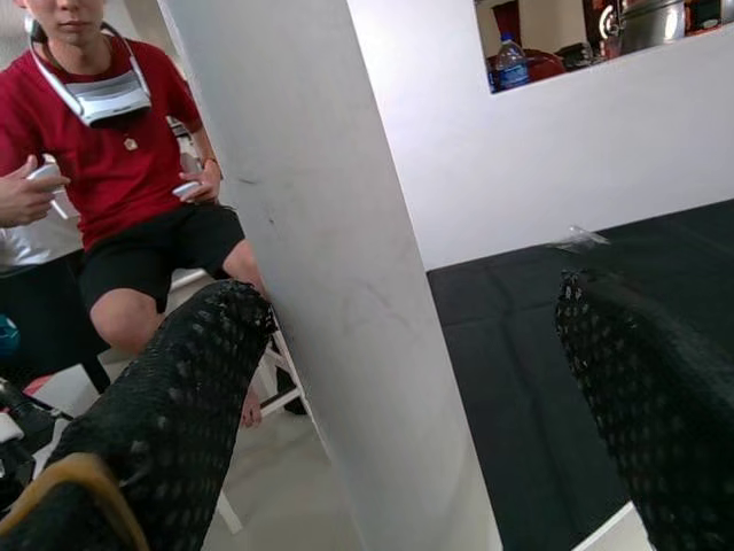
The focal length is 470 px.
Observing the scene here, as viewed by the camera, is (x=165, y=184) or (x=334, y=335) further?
(x=165, y=184)

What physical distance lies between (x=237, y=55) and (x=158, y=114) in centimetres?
112.7

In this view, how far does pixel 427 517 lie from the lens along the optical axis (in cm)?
10.1

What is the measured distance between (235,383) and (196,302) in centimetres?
1.6

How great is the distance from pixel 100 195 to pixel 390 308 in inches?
44.16

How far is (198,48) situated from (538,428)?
302 millimetres

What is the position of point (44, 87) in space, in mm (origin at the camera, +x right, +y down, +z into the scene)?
(-671, -391, 975)

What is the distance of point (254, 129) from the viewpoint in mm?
82

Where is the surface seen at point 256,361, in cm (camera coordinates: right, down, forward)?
(-2.1, 1.8, 9.3)

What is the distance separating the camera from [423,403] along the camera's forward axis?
0.097 meters

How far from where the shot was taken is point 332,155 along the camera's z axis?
83mm

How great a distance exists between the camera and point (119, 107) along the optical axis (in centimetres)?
101.7

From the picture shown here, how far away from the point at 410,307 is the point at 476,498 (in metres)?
0.050

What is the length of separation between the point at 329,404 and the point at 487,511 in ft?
0.161

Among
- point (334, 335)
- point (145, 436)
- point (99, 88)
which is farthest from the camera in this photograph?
point (99, 88)

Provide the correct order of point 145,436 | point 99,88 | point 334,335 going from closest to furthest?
point 145,436 → point 334,335 → point 99,88

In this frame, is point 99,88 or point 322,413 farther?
point 99,88

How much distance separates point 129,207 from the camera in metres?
1.041

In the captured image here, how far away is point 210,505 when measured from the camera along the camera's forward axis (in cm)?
7.1

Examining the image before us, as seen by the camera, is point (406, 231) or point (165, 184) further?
point (165, 184)

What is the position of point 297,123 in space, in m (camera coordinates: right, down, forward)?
(-0.011, -0.026, 0.081)

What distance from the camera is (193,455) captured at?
0.066 metres

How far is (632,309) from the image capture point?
0.075 meters
